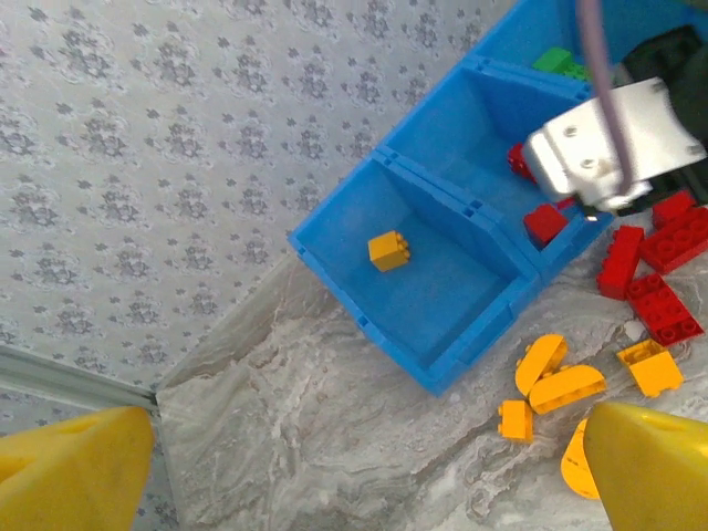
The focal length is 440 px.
- Can you tell how far point 6,320 is from the camera in centimeters? A rough figure will do. Just the number.
= 55
- How far off is the orange brick near 387,250 from whoever took this picture in centimeters? A rough figure will do. Just the number.
= 54
- Camera distance of the marble table near 333,444 in centimeters? A rough figure will do. Just the number.
= 49
- Measured from the camera, is point 612,32 farther than point 216,256? Reply YES or NO.
= NO
- Point 224,399 — depth in centimeters? A rough figure will do. Just the number.
= 61
- How far would I have to move to get from the marble table near 333,444 to the orange brick near 387,250 in a straight line in centimeters? A rough figure will do. Just the number.
= 23
